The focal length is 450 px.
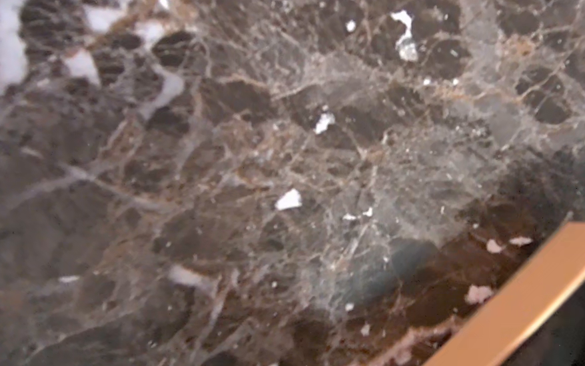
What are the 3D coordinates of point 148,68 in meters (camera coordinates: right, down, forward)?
(-0.031, -0.024, 0.111)

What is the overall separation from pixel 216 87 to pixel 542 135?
9.2cm

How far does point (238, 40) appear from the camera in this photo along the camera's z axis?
11.3 centimetres

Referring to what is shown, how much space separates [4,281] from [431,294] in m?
0.099

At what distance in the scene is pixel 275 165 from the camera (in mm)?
114

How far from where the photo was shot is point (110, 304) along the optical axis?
4.35 inches

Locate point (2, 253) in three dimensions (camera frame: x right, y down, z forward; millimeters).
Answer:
(-59, 14, 109)

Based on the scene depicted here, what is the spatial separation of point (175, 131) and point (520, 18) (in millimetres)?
98

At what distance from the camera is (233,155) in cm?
11.3

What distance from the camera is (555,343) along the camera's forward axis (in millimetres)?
90

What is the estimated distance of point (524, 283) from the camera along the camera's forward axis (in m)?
0.107

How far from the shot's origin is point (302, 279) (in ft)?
0.376

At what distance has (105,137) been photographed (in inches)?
4.35

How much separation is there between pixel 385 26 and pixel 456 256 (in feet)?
0.202

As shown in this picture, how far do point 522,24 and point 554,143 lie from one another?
34 millimetres

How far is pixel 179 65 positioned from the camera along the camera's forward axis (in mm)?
112

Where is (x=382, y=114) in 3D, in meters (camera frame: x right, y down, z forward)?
(0.024, -0.017, 0.117)
